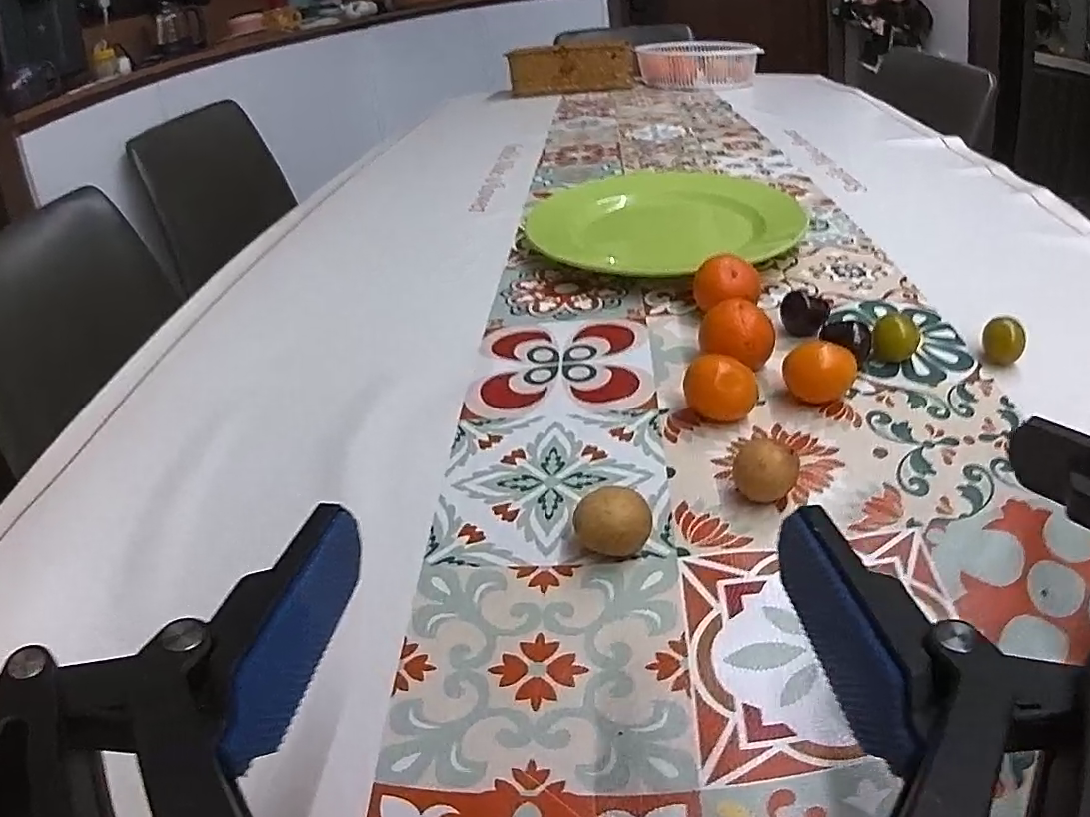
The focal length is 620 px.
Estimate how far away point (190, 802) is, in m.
0.041
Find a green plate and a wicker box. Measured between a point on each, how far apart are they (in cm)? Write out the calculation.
Green plate: pixel (633, 225), depth ≈ 48.6 cm
Wicker box: pixel (583, 67), depth ≈ 112.5 cm
Offset in the image plane ≈ 45.4 cm
Depth offset = 112.5 - 48.6 = 63.9 cm
Distance = sqrt(offset in the image plane^2 + depth offset^2) = sqrt(45.4^2 + 63.9^2) = 78.4 cm
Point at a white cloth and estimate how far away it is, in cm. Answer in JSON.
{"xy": [312, 378], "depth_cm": 35.0}
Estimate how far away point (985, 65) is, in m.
1.548
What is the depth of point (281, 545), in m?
0.236
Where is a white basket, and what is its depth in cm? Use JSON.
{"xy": [705, 62], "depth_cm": 108.7}
